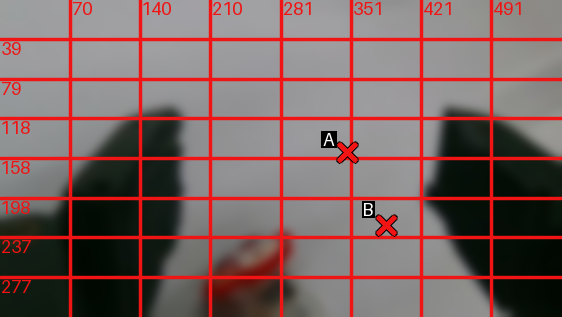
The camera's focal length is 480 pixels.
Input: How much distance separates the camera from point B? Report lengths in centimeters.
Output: Roughly 14.9 centimetres
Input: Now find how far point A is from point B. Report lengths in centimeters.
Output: Roughly 2.6 centimetres
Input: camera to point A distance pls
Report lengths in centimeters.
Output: Roughly 15.7 centimetres
